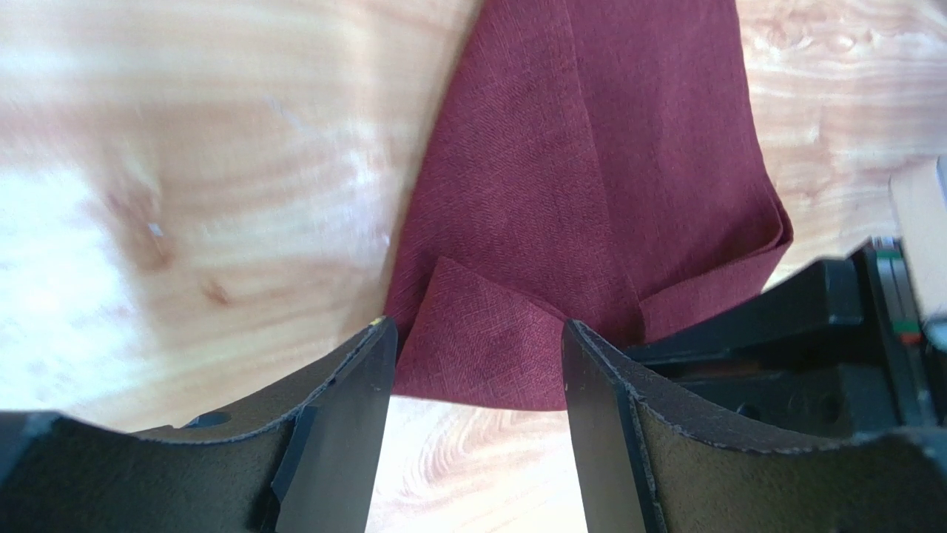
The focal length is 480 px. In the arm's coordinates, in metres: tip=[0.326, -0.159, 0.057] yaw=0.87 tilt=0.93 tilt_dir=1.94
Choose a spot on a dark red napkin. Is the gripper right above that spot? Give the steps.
Dark red napkin: at (596, 215)
Where the gripper would land: (415, 309)
Error right in the image ≈ 0.096 m
Error up in the image ≈ 0.039 m
Image right, in the arm's axes = (cos(yaw), sin(yaw)) = (cos(0.87), sin(0.87)) = (0.645, 0.764)
Image up, in the arm's axes = (-sin(yaw), cos(yaw)) = (-0.764, 0.645)
Move = error right * image right + error up * image up = 0.096 * (0.645, 0.764) + 0.039 * (-0.764, 0.645) = (0.032, 0.098) m
New position = tip + move = (0.326, -0.159) + (0.032, 0.098) = (0.358, -0.061) m
Distance to move = sqrt(0.032^2 + 0.098^2) = 0.103 m
Lined up (within 0.02 m)? 0.103 >= 0.02, so no
